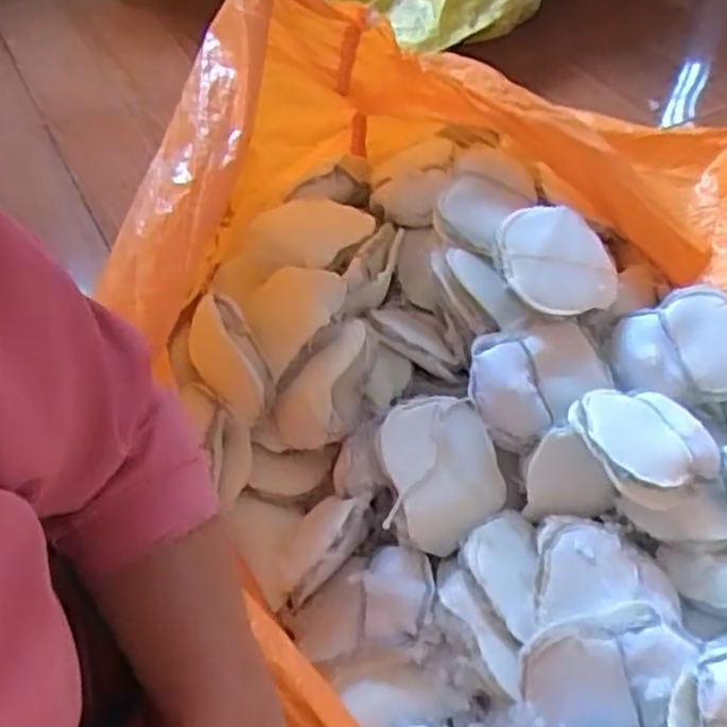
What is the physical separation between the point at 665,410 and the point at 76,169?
1.137 meters

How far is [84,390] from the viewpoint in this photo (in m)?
0.339

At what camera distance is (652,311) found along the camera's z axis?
0.959m

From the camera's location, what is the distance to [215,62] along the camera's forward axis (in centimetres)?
79.1

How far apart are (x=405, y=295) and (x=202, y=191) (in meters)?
0.371

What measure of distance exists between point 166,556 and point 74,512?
0.161ft

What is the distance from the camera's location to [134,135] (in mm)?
1395

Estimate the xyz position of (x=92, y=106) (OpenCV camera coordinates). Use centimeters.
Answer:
(-53.8, -51.1, 146.7)

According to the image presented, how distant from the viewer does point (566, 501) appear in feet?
2.952

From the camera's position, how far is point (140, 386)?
391 millimetres

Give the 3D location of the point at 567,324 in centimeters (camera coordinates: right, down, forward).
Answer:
(24.3, -4.7, 90.2)

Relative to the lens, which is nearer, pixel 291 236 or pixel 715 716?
pixel 715 716

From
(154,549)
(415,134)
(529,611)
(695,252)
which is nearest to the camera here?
(154,549)

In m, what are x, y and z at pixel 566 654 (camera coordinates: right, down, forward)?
(0.200, 0.287, 0.754)

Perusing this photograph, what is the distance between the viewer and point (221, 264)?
1.015 m

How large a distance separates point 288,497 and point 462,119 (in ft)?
1.799

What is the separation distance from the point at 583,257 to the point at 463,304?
0.533ft

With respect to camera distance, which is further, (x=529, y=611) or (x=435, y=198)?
(x=435, y=198)

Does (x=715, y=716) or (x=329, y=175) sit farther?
(x=329, y=175)

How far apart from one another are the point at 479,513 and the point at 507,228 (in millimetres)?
347

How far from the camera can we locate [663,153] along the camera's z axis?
109.3 centimetres

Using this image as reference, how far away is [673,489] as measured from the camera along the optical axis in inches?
31.86

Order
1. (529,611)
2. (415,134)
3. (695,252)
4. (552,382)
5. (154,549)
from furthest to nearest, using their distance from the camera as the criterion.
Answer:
(415,134) > (695,252) > (552,382) > (529,611) > (154,549)
